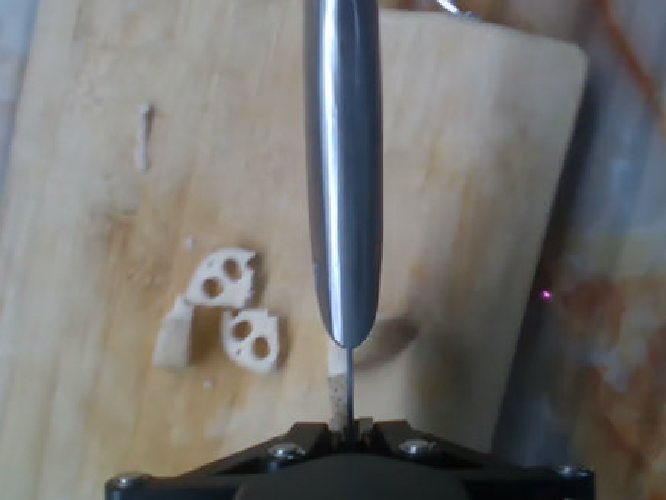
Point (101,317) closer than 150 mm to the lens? no
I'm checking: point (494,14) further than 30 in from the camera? no
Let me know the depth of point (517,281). 30.2 cm
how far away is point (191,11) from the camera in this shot 29.3 cm
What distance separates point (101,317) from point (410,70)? 17.2 cm
